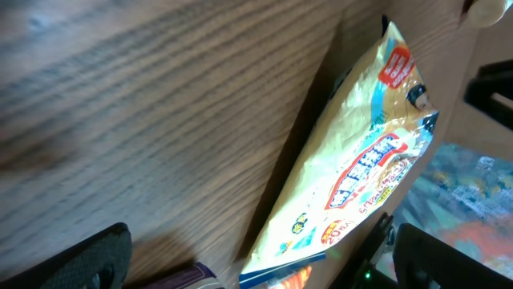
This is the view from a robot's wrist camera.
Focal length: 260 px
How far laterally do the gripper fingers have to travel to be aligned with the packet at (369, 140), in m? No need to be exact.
0.09 to the right
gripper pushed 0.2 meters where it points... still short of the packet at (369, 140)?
Nope
